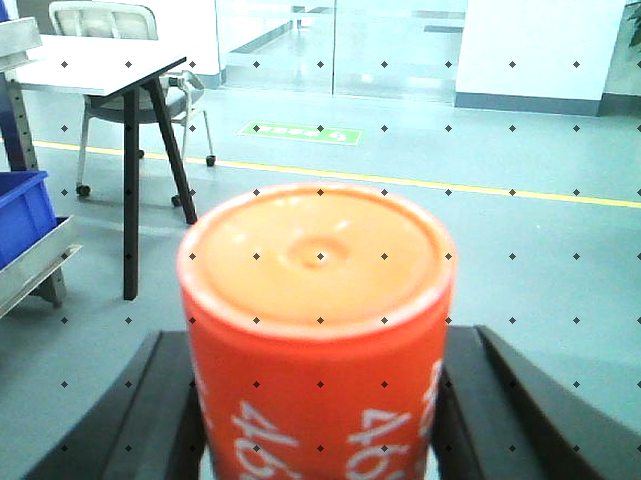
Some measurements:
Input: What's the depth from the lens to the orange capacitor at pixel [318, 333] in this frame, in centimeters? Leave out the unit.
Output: 7.3
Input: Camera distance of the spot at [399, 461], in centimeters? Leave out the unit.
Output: 8.6
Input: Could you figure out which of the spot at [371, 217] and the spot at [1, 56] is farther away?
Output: spot at [1, 56]
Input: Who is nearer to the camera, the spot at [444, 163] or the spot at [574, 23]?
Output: spot at [444, 163]
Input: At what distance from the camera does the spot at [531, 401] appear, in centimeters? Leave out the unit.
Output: 8.8
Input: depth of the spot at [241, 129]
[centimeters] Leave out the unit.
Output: 347.6
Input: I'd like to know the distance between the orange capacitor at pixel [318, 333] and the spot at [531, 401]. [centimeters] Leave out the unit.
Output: 3.9
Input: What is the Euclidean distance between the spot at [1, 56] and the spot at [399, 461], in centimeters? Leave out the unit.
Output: 145.7
